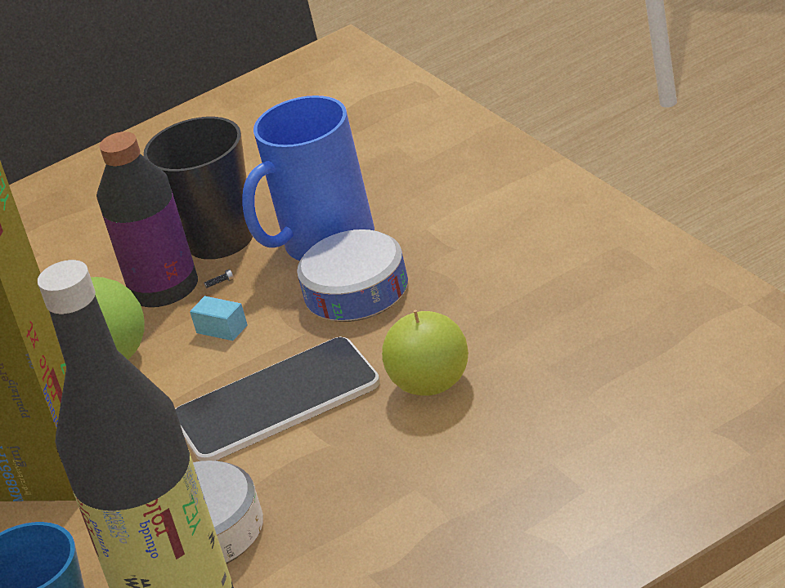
how far is it the block @ (218,318) to the can @ (352,275)
Reply in plain English. The estimated distance from the can @ (352,275) to the block @ (218,318) is 0.11 meters.
Tell me how far it is between the spot at pixel (763,2) and the phone @ (275,398). Reply in plain English. The spot at pixel (763,2) and the phone @ (275,398) are 2.22 meters apart.
distance camera the block @ (218,318)
Reply in plain English. The scene depth at the block @ (218,318) is 1.64 meters.
